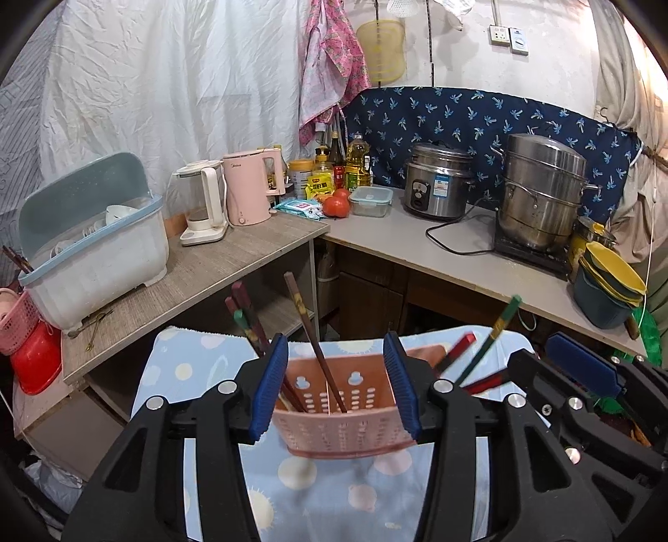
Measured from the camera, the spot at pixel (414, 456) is 26 cm away.
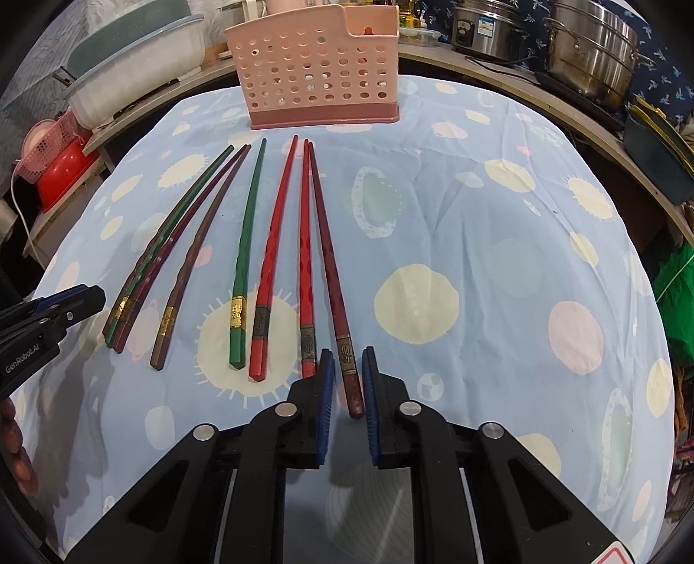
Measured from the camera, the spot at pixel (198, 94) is 39 cm away.
